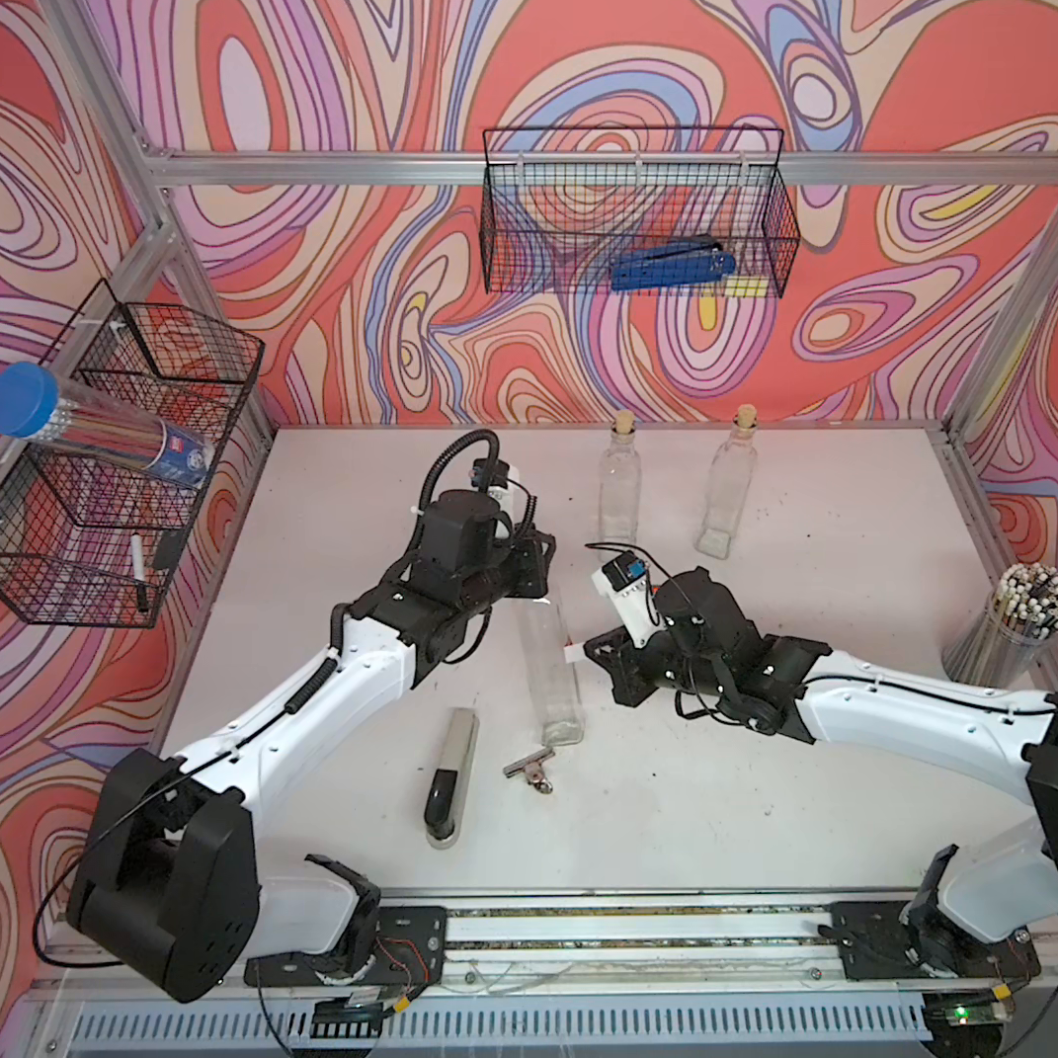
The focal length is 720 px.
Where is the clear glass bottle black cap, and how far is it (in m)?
(538, 634), 0.830 m
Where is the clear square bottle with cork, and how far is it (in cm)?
(732, 482), 93.9 cm
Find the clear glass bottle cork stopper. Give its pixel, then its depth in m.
(619, 453), 0.902 m
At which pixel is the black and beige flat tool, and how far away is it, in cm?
(447, 787), 81.1 cm
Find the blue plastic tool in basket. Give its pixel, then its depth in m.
(696, 264), 0.916 m
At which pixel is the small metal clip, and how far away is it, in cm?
(531, 767), 85.8 cm
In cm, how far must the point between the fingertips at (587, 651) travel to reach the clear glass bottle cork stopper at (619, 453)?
24.6
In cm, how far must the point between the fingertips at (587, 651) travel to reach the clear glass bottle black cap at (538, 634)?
5.9
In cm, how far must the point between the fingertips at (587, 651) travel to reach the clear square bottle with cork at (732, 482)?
29.4
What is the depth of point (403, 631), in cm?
57.7
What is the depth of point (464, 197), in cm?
96.3
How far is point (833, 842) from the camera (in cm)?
83.1
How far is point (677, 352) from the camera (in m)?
1.17
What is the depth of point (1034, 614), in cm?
79.6
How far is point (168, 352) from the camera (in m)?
0.99
